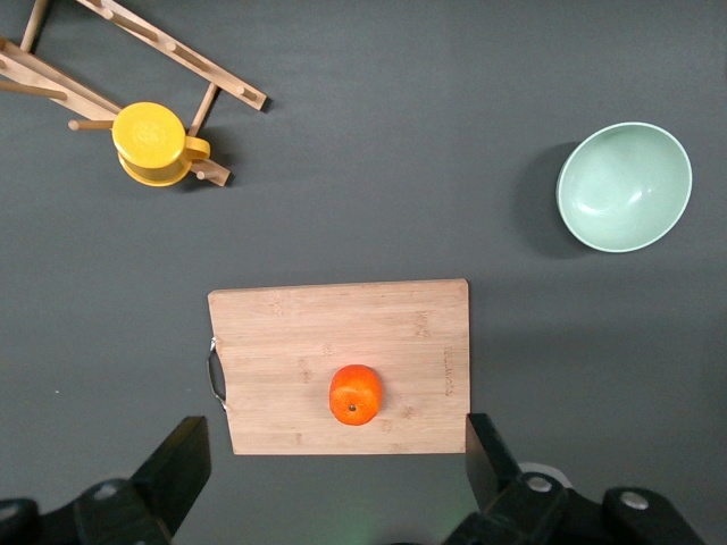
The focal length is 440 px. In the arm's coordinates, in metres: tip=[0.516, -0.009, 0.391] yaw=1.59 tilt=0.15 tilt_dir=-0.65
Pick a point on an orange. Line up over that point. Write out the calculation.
Orange: pixel (357, 391)
Spot straight below the gripper: (387, 262)
Gap right in the image ≈ -0.035 m
Gap up in the image ≈ -0.145 m
Image right, in the arm's axes = (cos(yaw), sin(yaw)) = (cos(1.59), sin(1.59)) = (-0.019, 1.000)
Image up, in the arm's axes = (-sin(yaw), cos(yaw)) = (-1.000, -0.019)
Move = gap right × image right + gap up × image up = -0.035 × (-0.019, 1.000) + (-0.145) × (-1.000, -0.019) = (0.146, -0.032) m
Goal = tip + move = (0.516, -0.009) + (0.146, -0.032) = (0.662, -0.041) m
Length of the move = √(0.146² + (-0.032)²) = 0.149 m
Lined up before the move (within 0.02 m)? 0.149 ≥ 0.02, so no
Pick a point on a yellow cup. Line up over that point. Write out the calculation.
Yellow cup: pixel (155, 148)
Spot straight below the gripper: (387, 262)
Gap right in the image ≈ -0.224 m
Gap up in the image ≈ 0.136 m
Image right, in the arm's axes = (cos(yaw), sin(yaw)) = (cos(1.59), sin(1.59)) = (-0.019, 1.000)
Image up, in the arm's axes = (-sin(yaw), cos(yaw)) = (-1.000, -0.019)
Move = gap right × image right + gap up × image up = -0.224 × (-0.019, 1.000) + 0.136 × (-1.000, -0.019) = (-0.132, -0.227) m
Goal = tip + move = (0.516, -0.009) + (-0.132, -0.227) = (0.384, -0.236) m
Length of the move = √((-0.132)² + (-0.227)²) = 0.263 m
Lined up before the move (within 0.02 m)? 0.263 ≥ 0.02, so no
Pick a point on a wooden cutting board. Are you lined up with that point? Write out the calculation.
Wooden cutting board: pixel (284, 340)
Spot straight below the gripper: (387, 262)
Gap right in the image ≈ -0.135 m
Gap up in the image ≈ -0.099 m
Image right, in the arm's axes = (cos(yaw), sin(yaw)) = (cos(1.59), sin(1.59)) = (-0.019, 1.000)
Image up, in the arm's axes = (-sin(yaw), cos(yaw)) = (-1.000, -0.019)
Move = gap right × image right + gap up × image up = -0.135 × (-0.019, 1.000) + (-0.099) × (-1.000, -0.019) = (0.102, -0.133) m
Goal = tip + move = (0.516, -0.009) + (0.102, -0.133) = (0.618, -0.142) m
Length of the move = √(0.102² + (-0.133)²) = 0.168 m
Lined up (within 0.02 m)? 0.168 ≥ 0.02, so no
